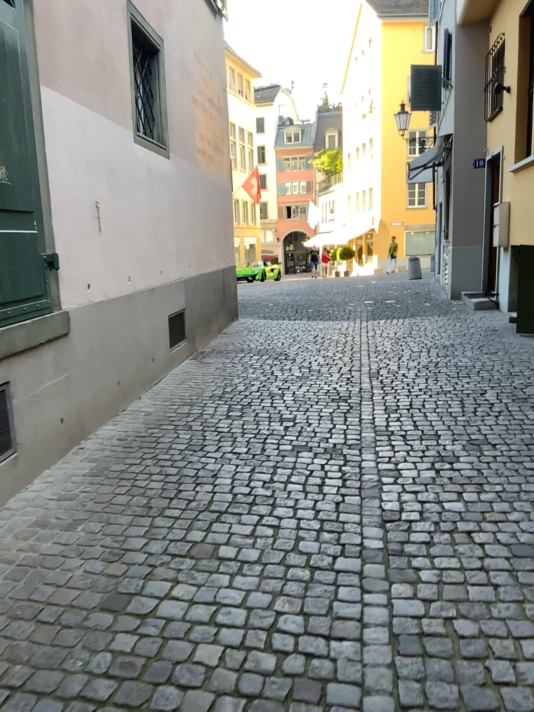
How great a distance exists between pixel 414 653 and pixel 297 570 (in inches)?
23.4

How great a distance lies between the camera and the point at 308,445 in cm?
378

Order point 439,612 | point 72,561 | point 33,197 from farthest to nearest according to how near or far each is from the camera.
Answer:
point 33,197 → point 72,561 → point 439,612

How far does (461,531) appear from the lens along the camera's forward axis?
8.48 feet

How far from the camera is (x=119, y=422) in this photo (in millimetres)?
4223

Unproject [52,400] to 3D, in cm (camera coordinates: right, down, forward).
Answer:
(-125, 31, 347)

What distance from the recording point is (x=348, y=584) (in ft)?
7.36

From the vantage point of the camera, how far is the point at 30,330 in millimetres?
3188

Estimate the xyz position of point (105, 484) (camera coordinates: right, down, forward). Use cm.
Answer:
(-85, 72, 316)

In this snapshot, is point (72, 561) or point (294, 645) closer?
point (294, 645)

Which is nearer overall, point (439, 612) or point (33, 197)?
point (439, 612)

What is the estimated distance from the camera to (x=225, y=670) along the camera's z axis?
1798 millimetres

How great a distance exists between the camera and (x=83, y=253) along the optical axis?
13.0 ft

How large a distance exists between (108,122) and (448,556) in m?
3.81

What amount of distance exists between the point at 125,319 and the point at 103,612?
118 inches

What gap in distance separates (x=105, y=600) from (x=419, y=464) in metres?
1.93

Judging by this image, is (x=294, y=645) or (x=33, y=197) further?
(x=33, y=197)

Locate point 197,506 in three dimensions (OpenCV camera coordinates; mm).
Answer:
(-335, 774, 2906)

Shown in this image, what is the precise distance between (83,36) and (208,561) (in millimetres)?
3538

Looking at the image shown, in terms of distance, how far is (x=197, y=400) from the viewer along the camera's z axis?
15.6 feet

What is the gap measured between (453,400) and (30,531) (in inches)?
126

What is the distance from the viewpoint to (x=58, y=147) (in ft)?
11.8

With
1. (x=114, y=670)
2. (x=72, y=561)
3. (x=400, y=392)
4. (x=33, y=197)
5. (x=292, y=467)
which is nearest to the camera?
(x=114, y=670)
